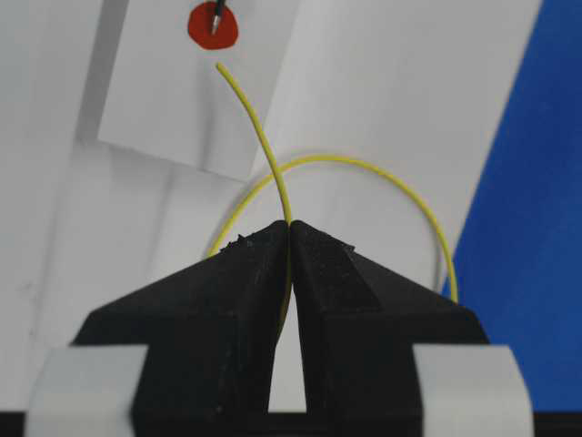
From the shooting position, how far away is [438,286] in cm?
24.9

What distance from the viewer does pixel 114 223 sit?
22.3 cm

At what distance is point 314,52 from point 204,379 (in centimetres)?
17.6

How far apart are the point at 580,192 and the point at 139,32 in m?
0.190

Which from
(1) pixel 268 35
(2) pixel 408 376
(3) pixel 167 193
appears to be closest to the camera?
(2) pixel 408 376

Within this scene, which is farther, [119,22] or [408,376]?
[119,22]

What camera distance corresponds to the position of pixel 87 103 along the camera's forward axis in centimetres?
21.2

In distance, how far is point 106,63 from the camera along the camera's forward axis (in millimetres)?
209

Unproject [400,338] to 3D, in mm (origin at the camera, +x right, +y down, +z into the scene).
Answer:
(15, 16, 73)

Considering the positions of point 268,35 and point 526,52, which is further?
point 526,52

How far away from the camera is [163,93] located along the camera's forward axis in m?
0.193

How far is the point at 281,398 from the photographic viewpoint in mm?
255

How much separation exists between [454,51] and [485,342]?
0.591 ft

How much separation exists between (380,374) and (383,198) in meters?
0.175

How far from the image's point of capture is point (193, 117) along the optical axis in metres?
0.196

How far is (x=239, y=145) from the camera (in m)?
0.200

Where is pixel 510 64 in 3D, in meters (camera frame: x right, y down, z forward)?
(0.092, -0.060, 0.232)
